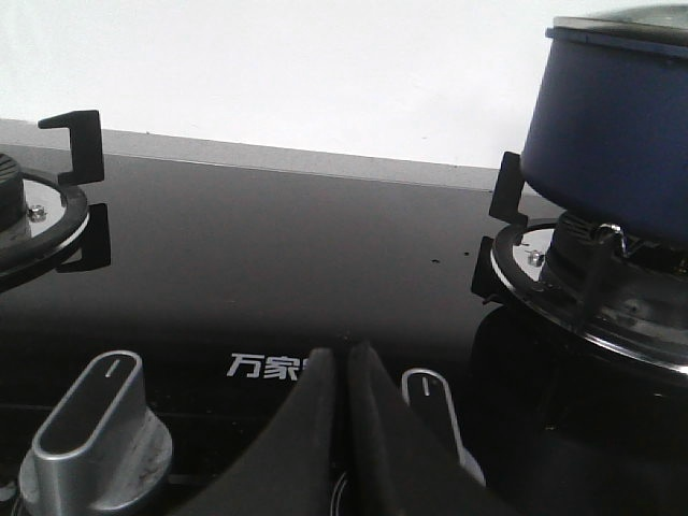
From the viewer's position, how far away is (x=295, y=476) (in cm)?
6.4

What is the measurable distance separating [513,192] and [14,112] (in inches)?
19.38

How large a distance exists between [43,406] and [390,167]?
40.3 centimetres

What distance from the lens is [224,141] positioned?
22.01 inches

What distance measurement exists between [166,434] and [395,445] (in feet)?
0.387

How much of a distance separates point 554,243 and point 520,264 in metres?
0.024

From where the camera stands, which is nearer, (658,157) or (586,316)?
(658,157)

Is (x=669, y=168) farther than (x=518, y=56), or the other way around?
(x=518, y=56)

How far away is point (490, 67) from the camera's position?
537mm

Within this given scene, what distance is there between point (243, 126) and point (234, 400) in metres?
0.392

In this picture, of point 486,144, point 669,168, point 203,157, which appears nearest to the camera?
point 669,168

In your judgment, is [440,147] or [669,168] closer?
[669,168]

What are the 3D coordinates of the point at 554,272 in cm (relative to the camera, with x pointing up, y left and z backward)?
(-2.1, -12.4, -31.6)

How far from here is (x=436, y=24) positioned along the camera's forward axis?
0.517 meters

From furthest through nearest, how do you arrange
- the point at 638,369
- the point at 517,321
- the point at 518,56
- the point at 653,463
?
the point at 518,56
the point at 517,321
the point at 638,369
the point at 653,463

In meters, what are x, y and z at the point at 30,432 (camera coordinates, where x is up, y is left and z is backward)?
(-0.069, 0.110, -0.188)

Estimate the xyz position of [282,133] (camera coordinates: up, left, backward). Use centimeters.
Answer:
(10.8, 6.6, -55.9)

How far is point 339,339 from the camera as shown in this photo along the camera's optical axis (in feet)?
0.845

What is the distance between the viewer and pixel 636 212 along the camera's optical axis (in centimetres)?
25.0

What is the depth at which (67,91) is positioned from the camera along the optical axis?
53.5cm

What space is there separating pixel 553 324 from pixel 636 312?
0.133 feet

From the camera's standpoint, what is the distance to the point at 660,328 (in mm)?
271

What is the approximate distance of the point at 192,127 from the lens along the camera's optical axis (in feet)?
1.814
